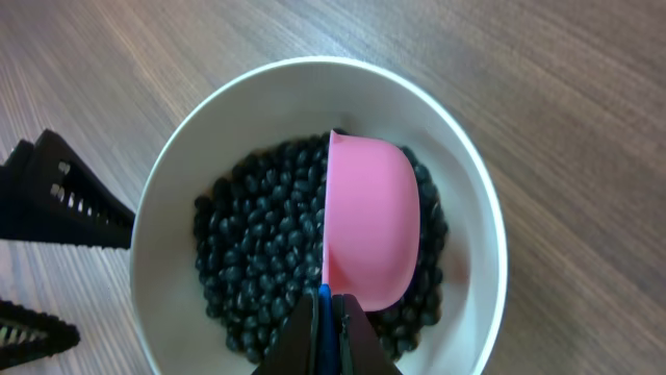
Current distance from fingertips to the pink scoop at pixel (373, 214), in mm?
41 millimetres.

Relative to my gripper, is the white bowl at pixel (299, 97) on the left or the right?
Left.

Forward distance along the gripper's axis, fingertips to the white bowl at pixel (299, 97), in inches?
4.0 inches.

